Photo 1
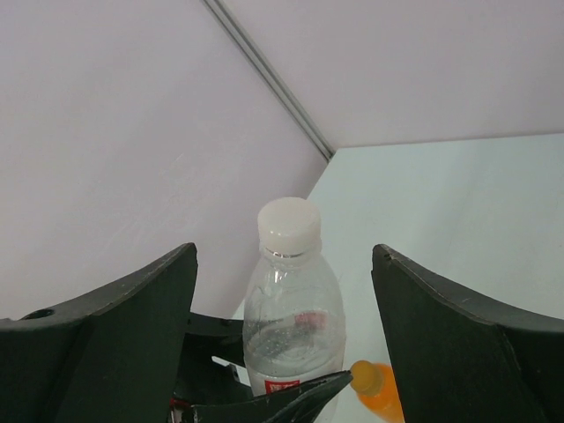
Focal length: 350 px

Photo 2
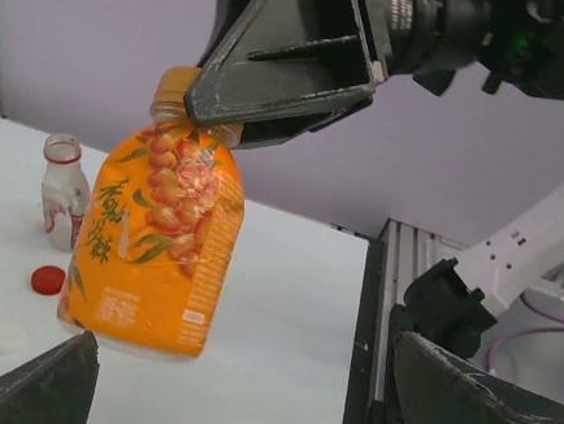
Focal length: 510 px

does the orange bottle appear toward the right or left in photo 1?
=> right
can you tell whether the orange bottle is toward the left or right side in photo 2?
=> left
